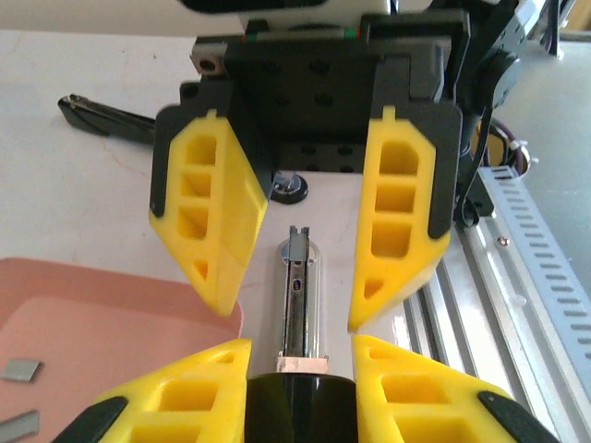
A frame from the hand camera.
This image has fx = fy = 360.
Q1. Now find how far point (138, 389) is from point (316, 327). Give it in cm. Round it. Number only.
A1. 21

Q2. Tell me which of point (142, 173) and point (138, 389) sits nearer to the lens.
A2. point (138, 389)

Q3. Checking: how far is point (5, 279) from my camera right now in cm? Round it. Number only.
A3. 25

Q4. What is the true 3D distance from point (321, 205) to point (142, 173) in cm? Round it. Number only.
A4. 18

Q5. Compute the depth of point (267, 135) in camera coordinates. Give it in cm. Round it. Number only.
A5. 15

